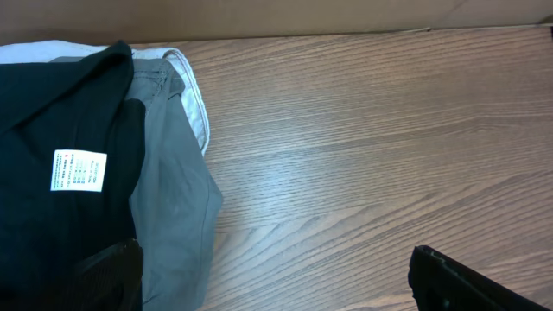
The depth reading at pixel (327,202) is 0.375 m.
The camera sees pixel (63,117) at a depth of 0.196 m.
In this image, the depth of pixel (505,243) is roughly 0.425 m.
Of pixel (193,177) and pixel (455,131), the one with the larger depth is pixel (455,131).
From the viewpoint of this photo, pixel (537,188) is 0.454 m away.
